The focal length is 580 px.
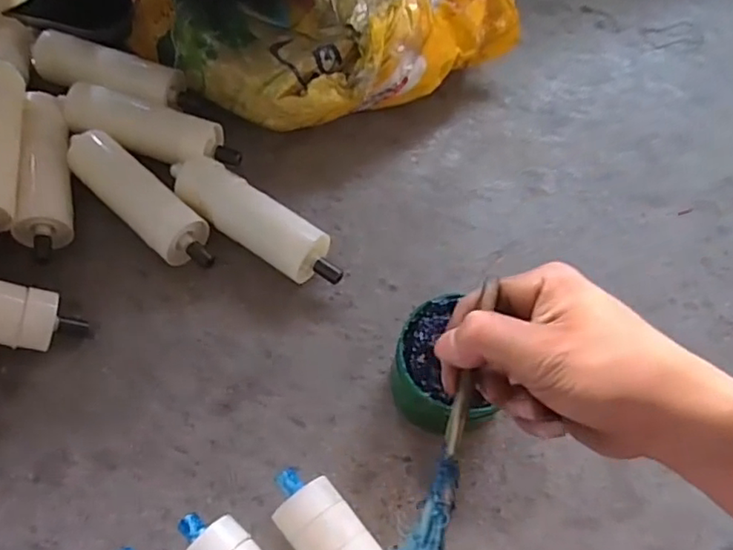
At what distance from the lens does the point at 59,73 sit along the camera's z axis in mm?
736

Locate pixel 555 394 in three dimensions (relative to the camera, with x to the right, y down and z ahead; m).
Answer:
(0.082, 0.053, 0.258)

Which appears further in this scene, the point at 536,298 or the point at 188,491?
the point at 188,491

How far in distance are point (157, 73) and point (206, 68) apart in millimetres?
61

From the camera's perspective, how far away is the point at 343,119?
2.524 feet

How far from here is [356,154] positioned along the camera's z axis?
74.1 centimetres

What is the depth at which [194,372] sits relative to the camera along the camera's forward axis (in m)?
0.579

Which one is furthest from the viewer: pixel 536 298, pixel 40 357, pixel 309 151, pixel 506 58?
pixel 506 58

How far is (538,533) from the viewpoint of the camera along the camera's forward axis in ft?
1.753

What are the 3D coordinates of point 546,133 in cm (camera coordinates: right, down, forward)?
(22.9, -17.7, 81.0)

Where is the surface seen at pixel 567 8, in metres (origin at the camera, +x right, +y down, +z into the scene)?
(0.280, -0.369, 0.909)

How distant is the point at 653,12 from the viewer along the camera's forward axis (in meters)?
0.939

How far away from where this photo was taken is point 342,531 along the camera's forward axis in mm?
468

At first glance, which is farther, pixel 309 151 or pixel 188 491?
pixel 309 151

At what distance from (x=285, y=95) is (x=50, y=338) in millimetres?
371

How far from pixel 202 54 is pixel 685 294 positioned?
0.613 meters

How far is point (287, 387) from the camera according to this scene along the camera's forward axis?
592mm

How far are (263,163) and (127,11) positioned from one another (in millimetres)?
309

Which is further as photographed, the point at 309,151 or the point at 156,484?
the point at 309,151

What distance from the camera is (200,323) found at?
603mm

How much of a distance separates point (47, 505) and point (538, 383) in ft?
1.551

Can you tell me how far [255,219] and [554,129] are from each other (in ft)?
1.395

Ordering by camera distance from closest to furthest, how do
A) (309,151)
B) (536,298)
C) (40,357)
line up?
(536,298), (40,357), (309,151)
